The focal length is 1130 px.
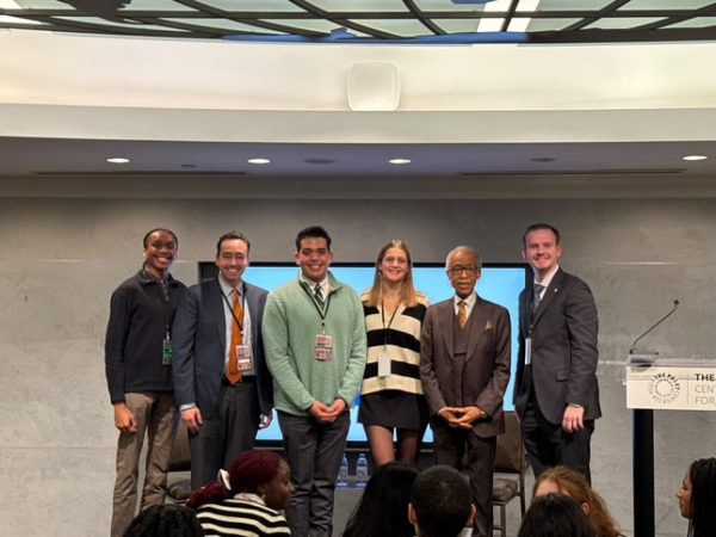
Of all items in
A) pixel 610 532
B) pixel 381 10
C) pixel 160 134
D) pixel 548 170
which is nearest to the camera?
pixel 610 532

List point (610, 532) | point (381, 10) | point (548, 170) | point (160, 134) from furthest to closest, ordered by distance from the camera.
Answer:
point (548, 170), point (160, 134), point (381, 10), point (610, 532)

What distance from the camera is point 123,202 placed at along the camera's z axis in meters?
8.20

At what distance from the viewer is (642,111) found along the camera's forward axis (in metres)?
6.46

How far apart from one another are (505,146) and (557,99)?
0.54 m

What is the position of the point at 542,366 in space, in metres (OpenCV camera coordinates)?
(0.98, 0.52, 6.01)

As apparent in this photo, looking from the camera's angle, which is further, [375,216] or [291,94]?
[375,216]

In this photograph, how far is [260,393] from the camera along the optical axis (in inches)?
243

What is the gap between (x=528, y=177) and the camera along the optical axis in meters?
8.08

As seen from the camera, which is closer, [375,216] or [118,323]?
[118,323]

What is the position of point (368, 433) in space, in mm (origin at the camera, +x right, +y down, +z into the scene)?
(55, 889, 6098)

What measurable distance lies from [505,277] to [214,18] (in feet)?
10.9

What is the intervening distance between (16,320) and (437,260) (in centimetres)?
306

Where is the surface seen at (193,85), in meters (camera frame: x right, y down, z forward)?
(-1.01, -1.12, 6.95)

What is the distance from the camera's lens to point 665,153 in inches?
272

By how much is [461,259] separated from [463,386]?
0.68 m

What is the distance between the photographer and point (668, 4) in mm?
5355

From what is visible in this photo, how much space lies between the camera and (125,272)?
8.16m

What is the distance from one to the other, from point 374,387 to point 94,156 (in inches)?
95.0

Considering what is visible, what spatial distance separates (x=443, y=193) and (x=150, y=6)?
3.26 meters

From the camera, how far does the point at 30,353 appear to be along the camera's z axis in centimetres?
815

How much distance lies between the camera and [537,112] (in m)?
6.50

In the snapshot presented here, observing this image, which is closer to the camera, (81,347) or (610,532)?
(610,532)
